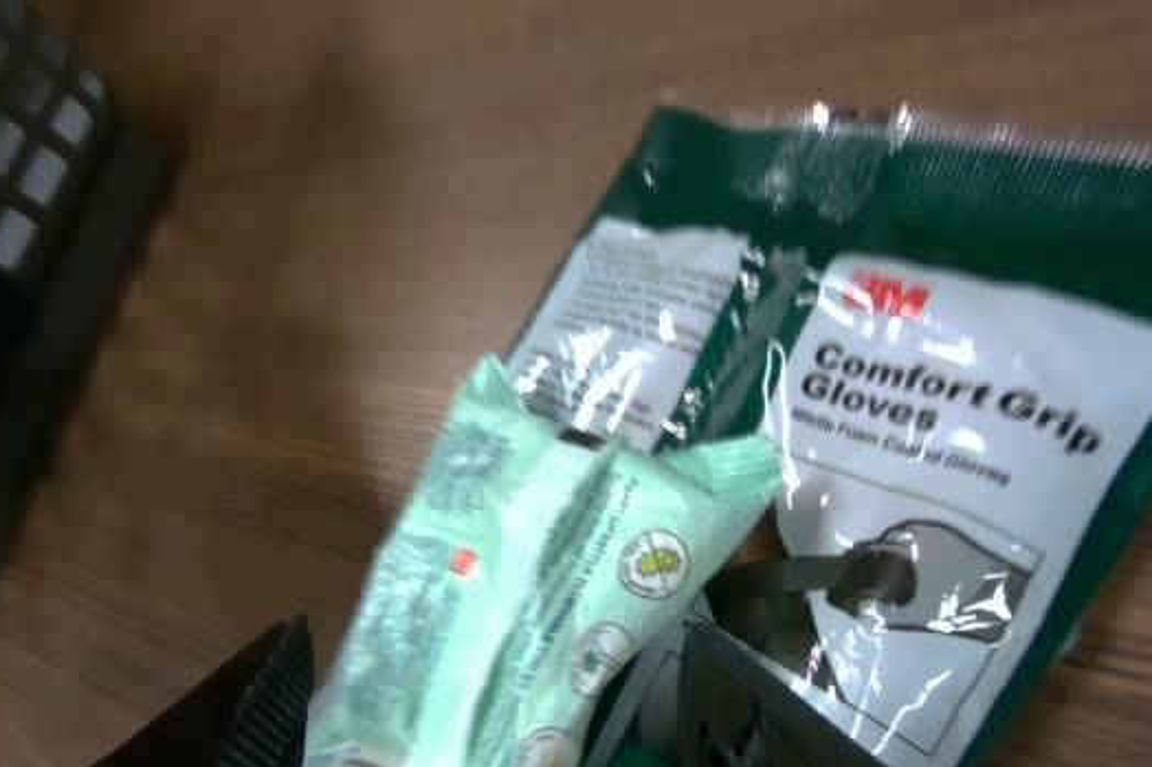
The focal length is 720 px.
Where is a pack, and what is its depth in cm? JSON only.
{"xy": [884, 286], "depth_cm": 14.7}
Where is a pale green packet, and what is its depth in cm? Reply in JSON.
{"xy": [557, 546], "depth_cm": 13.3}
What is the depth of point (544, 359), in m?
0.19
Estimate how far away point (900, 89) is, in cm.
18.1
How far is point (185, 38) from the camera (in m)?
0.47
